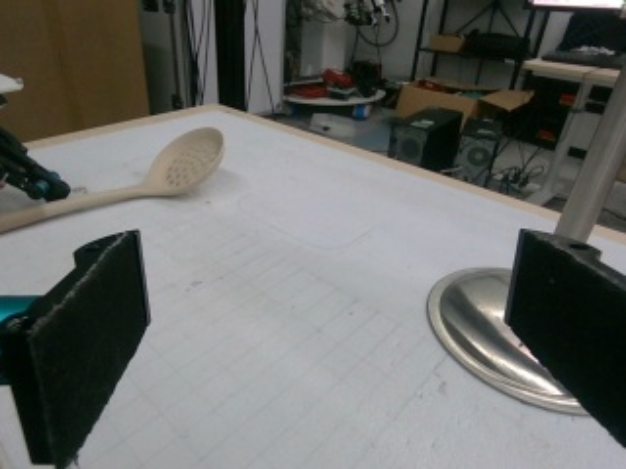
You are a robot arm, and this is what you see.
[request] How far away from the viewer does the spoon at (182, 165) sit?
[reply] 49.9cm
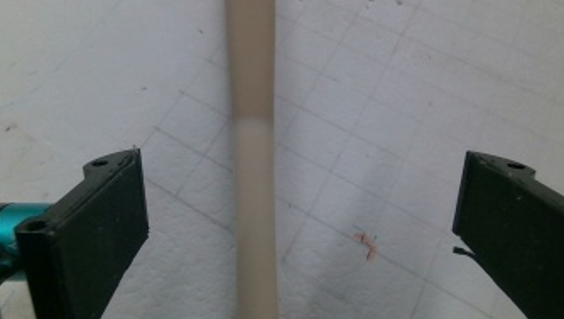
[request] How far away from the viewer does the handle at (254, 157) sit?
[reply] 14.5cm
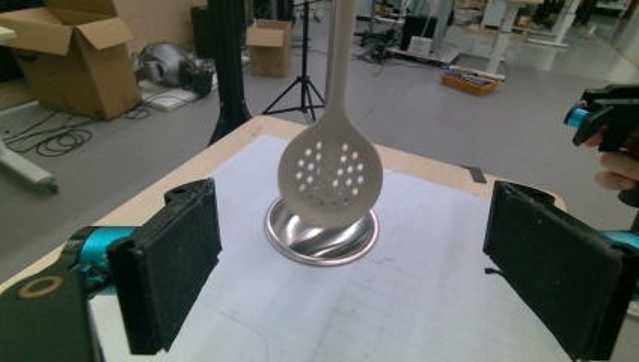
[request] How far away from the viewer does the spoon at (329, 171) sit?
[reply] 33.2cm
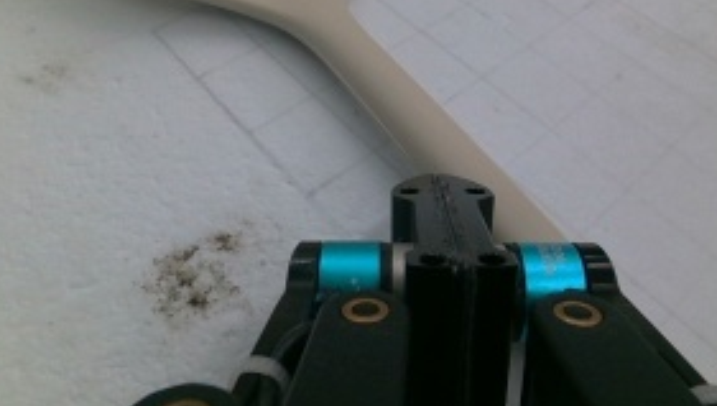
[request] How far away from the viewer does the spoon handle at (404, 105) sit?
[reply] 13.1cm
